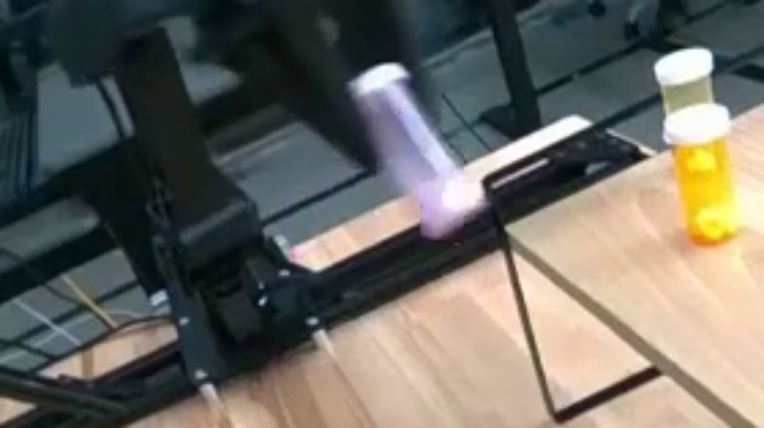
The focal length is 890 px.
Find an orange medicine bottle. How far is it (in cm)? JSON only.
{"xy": [697, 126], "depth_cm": 40.1}
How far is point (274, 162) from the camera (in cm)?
355.7
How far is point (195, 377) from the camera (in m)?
0.758
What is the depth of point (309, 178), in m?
3.273
